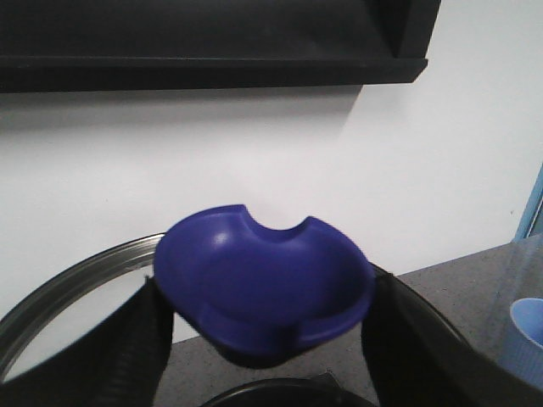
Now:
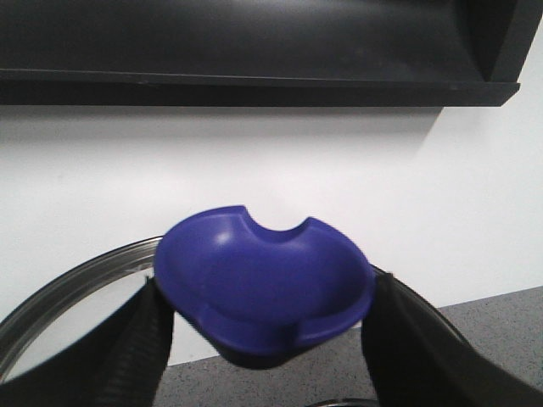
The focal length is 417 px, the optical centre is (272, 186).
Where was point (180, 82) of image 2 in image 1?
[66, 65]
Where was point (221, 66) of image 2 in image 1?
[115, 47]
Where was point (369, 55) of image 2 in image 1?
[277, 33]
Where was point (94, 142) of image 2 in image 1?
out of view
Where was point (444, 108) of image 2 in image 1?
[363, 87]
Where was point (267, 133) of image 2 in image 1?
[183, 118]
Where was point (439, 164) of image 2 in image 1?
[363, 142]
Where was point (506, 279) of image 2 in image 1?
[437, 250]
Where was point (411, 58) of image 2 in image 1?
[320, 35]
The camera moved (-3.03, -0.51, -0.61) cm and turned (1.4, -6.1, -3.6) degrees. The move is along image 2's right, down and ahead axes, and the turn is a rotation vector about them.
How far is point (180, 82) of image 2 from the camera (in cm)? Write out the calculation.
In image 1: (66, 65)
Lens distortion: small
Without the rotation = (66, 65) rotated by (-1.4, 6.1, 3.6) degrees = (127, 70)
Disparity in x = 127 − 180 = -53 px
Pixels from centre = 127 − 272 = -145 px
Depth = (focal length × move right − pixels from centre × move ahead) / disparity = (417 × (-3.03) − (-145) × (-0.61)) / (-53) = (-1263.51 − 88.45) / (-53) = -1351.96 / (-53) = 25.5 cm
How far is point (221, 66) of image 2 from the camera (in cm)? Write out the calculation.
In image 1: (115, 47)
Lens distortion: small
Without the rotation = (115, 47) rotated by (-1.4, 6.1, 3.6) degrees = (173, 55)
Disparity in x = 173 − 221 = -48 px
Pixels from centre = 173 − 272 = -99 px
Depth = (focal length × move right − pixels from centre × move ahead) / disparity = (417 × (-3.03) − (-99) × (-0.61)) / (-48) = (-1263.51 − 60.39) / (-48) = -1323.9 / (-48) = 27.6 cm
